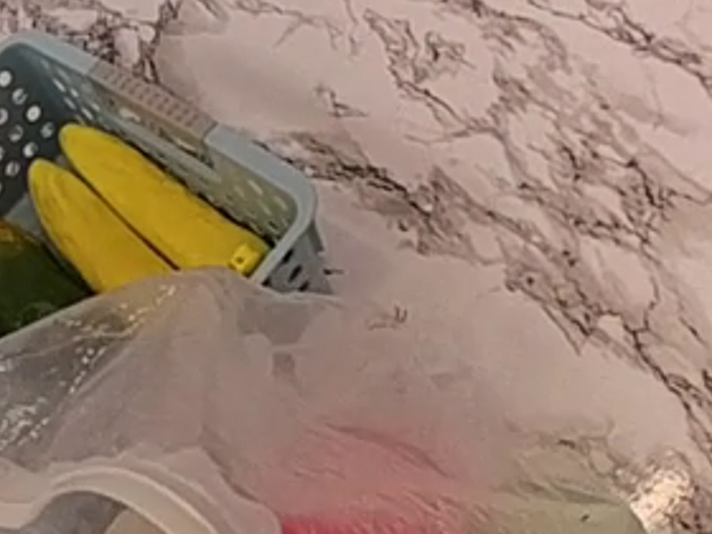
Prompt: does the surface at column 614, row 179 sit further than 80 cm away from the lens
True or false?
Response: False.

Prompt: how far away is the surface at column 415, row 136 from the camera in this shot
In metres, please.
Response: 0.444 m.

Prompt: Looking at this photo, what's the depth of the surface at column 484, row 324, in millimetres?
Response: 393 mm.

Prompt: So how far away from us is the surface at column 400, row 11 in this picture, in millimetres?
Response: 484 mm.

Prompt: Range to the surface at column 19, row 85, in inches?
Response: 17.0 in.

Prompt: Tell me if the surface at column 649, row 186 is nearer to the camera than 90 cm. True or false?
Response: True.

